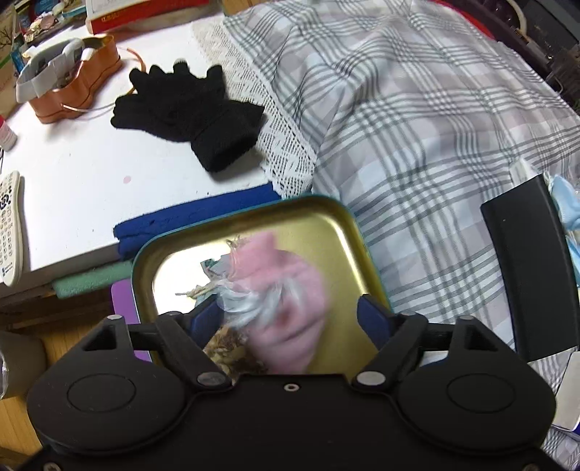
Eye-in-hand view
<question>Camera-to-spot at [487, 211] range, in mm?</question>
<answer>The spot at [487, 211] sits about 200 mm away.</answer>
<question>Please give distance of the spot at [60, 204] from the spot at [240, 115]. Answer in mm.</question>
<answer>241 mm</answer>
<question>Estimate the distance from the camera to the spot at [331, 109]. Answer in mm.</question>
<answer>Estimated at 243 mm.</answer>
